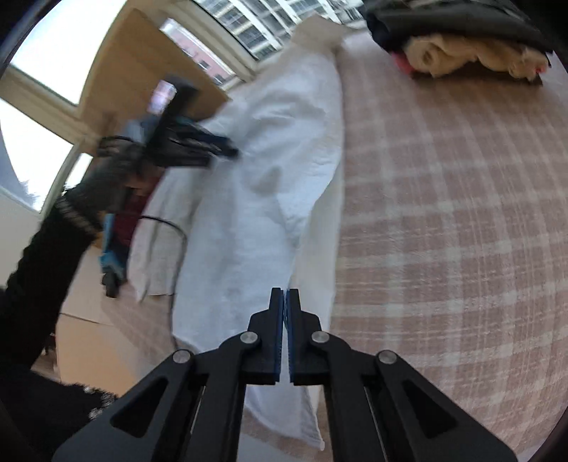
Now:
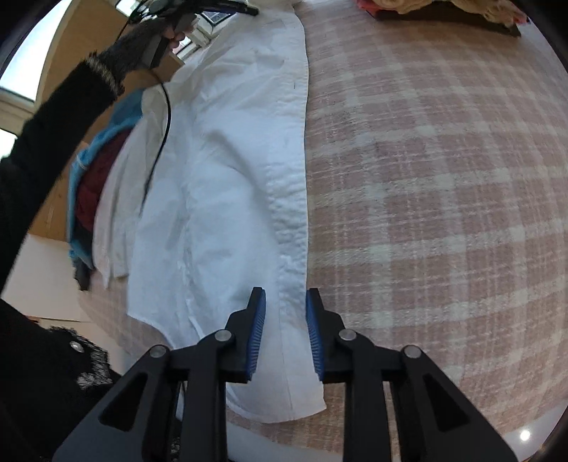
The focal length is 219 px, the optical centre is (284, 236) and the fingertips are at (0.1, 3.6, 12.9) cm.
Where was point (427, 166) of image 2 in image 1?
[441, 240]
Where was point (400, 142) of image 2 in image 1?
[422, 217]
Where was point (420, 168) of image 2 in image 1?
[435, 242]
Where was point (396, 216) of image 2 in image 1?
[411, 282]
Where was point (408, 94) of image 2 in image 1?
[432, 169]
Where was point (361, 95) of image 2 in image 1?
[393, 167]
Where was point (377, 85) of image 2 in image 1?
[407, 157]
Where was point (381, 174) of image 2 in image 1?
[403, 245]
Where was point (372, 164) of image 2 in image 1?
[397, 236]
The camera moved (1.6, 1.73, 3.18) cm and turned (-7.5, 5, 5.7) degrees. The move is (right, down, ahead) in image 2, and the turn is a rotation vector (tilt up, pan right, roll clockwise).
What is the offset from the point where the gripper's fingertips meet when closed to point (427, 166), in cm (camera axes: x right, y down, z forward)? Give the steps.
Match in image 1: (441, 240)
Lens distortion: too large to triangulate
Depth ≈ 10.9 cm
Right of the camera ≈ 8.8 cm
Down from the camera ≈ -4.3 cm
From the fingertips = (right, down, depth) - fingertips = (8.8, -4.3, 10.9) - (0.1, 3.6, 12.9) = (8.7, -7.9, -2.0) cm
Between the fingers? no
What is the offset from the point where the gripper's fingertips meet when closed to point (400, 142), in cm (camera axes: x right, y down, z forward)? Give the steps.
Match in image 1: (422, 217)
Lens distortion: too large to triangulate
Depth ≈ 11.9 cm
Right of the camera ≈ 7.6 cm
Down from the camera ≈ -6.2 cm
From the fingertips = (right, down, depth) - fingertips = (7.6, -6.2, 11.9) - (0.1, 3.6, 12.9) = (7.5, -9.8, -1.0) cm
Between the fingers? no
